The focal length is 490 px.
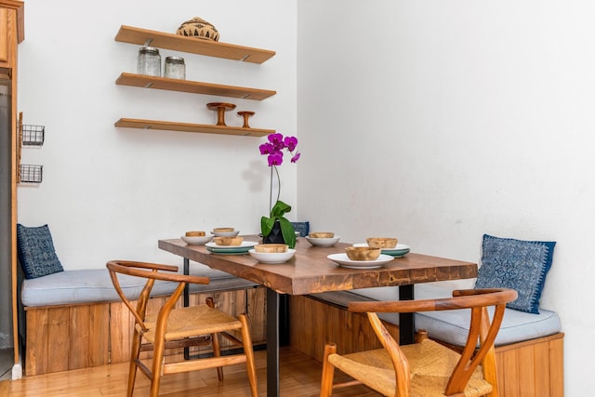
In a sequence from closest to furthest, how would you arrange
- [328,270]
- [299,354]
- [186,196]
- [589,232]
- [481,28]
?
[328,270], [589,232], [481,28], [299,354], [186,196]

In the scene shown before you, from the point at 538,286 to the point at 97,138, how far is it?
9.85ft

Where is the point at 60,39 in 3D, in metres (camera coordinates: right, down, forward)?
(-1.67, -1.12, 3.46)

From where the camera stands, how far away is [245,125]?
3941 millimetres

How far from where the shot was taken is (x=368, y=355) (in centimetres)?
164

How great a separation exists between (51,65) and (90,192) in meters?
0.92

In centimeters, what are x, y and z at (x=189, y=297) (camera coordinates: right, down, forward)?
(-69, 63, 311)

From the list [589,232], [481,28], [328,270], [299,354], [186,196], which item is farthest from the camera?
[186,196]

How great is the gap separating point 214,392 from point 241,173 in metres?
2.04

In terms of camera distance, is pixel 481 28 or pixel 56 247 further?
pixel 56 247

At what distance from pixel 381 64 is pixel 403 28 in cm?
28

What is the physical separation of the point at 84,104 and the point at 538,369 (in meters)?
3.25

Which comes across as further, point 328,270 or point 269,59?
point 269,59

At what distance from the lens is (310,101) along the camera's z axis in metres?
4.18

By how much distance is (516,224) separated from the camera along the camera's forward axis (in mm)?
2424

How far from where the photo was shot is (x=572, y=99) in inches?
85.6

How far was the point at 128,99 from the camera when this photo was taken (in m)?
3.68

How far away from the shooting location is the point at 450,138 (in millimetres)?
2809

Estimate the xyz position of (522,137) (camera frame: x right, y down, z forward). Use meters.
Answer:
(1.10, -0.30, 2.39)

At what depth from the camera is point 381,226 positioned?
11.0 feet

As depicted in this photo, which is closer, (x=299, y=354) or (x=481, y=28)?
(x=481, y=28)

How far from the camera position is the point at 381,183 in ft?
11.0

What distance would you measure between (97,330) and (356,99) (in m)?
2.33
